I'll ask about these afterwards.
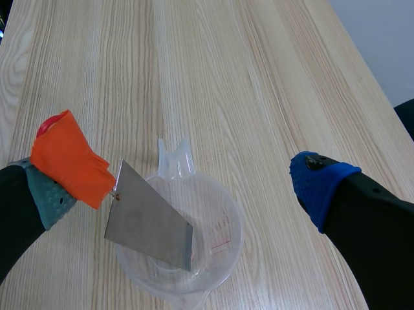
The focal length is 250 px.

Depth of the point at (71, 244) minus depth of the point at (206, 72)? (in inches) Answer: -6
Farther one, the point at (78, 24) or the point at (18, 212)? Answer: point at (78, 24)
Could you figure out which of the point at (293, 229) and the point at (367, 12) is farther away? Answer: point at (367, 12)
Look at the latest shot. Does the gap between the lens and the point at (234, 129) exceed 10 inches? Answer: yes
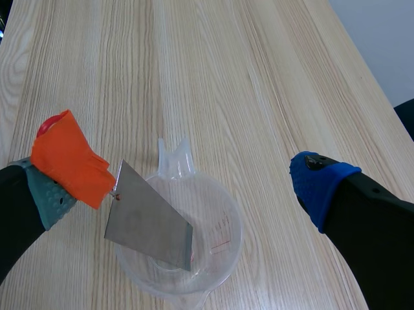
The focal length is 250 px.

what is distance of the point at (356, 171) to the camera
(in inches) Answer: 3
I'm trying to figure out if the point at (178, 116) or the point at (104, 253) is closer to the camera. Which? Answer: point at (104, 253)
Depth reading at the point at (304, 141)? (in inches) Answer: 14
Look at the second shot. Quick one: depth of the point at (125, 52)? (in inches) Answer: 14
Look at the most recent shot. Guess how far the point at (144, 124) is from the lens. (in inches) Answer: 12
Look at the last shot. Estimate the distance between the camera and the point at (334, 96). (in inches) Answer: 16
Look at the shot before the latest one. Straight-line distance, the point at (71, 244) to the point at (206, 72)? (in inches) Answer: 11
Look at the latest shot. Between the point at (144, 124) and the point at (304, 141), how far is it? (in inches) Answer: 9
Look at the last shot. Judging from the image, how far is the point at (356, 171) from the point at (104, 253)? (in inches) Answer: 9
